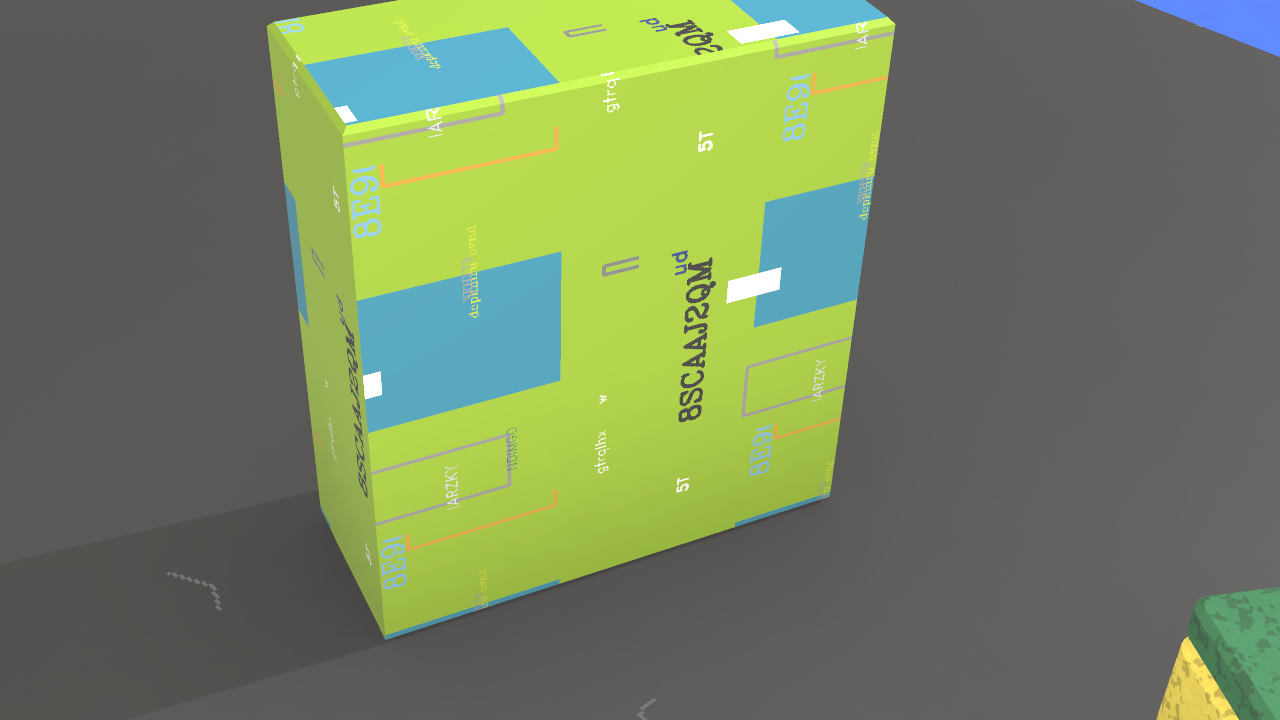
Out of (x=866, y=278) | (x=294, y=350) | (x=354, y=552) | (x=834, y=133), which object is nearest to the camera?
(x=834, y=133)

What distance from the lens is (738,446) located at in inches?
9.96

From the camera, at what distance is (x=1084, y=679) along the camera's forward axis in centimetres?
24.2

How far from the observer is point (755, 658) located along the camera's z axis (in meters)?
0.24

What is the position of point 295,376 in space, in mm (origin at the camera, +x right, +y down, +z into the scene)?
(-61, 3, 292)

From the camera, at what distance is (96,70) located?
379 mm

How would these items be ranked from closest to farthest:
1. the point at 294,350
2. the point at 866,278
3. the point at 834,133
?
1. the point at 834,133
2. the point at 294,350
3. the point at 866,278

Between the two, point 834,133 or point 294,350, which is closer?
point 834,133

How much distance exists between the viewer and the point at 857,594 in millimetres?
254

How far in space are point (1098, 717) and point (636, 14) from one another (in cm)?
11.8

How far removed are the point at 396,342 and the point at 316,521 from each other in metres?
0.06

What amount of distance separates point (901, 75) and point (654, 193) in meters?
0.19

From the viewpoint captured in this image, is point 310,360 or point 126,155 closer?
point 310,360

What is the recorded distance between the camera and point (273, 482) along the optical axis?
270 mm

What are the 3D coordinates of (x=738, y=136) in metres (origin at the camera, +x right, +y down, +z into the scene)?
(0.013, -0.029, 0.218)

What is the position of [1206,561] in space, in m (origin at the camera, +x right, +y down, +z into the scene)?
(0.090, 0.032, 0.262)

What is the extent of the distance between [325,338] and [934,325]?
5.07 inches

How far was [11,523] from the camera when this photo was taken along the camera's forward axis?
26.0 centimetres

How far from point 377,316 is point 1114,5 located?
280 millimetres

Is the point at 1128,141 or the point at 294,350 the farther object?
the point at 1128,141

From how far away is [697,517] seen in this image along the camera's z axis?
25.8 centimetres

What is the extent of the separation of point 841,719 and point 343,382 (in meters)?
0.08

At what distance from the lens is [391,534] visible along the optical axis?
0.756ft
